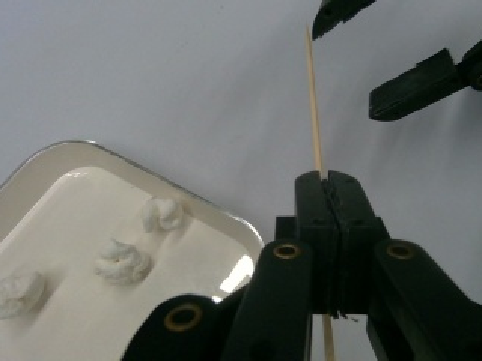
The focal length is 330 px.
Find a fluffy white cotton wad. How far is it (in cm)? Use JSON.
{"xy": [21, 288], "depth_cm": 14.9}
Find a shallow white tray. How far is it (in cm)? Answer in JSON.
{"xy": [68, 203], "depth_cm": 18.1}
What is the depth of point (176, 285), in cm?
16.3
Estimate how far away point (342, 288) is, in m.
0.080
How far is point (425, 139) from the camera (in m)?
0.196
